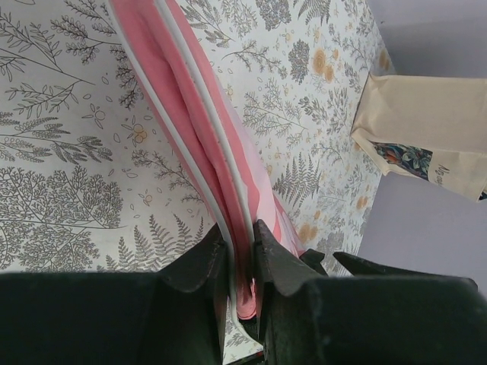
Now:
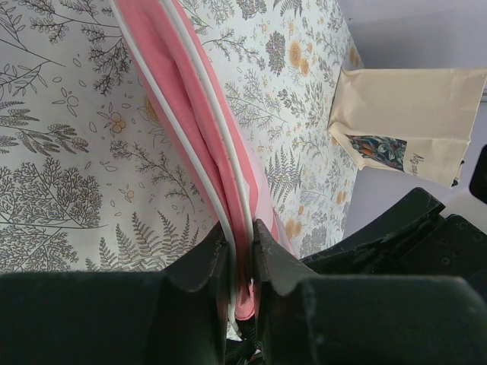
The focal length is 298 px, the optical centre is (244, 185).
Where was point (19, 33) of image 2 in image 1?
[56, 57]
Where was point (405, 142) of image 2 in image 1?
[430, 152]
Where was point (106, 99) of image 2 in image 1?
[129, 113]
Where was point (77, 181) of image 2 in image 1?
[101, 186]
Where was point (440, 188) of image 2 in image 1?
[466, 201]
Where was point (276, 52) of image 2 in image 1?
[299, 61]
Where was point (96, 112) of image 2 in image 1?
[120, 124]
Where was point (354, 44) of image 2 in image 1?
[386, 47]
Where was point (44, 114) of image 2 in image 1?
[75, 127]
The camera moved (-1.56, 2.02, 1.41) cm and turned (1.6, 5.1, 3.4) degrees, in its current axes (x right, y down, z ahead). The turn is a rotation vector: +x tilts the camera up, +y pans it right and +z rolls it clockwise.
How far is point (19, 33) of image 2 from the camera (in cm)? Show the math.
Match in image 1: (56, 57)
Lens distortion: small
With the camera's turn undone = (56, 57) rotated by (-1.6, -5.1, -3.4) degrees = (11, 72)
Shift in y = 72 - 33 = 39 px
Pixels from centre = 72 - 185 = -113 px
Depth = (focal length * move down - pixels from centre * move ahead) / shift = (298 * 2.02 - (-113) * 1.41) / 39 = (601.96 - (-159.33)) / 39 = 761.29 / 39 = 19.5 cm
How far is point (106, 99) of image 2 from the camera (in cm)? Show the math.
Match in image 1: (129, 113)
Lens distortion: small
With the camera's turn undone = (129, 113) rotated by (-1.6, -5.1, -3.4) degrees = (94, 127)
Shift in y = 127 - 99 = 28 px
Pixels from centre = 127 - 185 = -58 px
Depth = (focal length * move down - pixels from centre * move ahead) / shift = (298 * 2.02 - (-58) * 1.41) / 28 = (601.96 - (-81.78)) / 28 = 683.74 / 28 = 24.4 cm
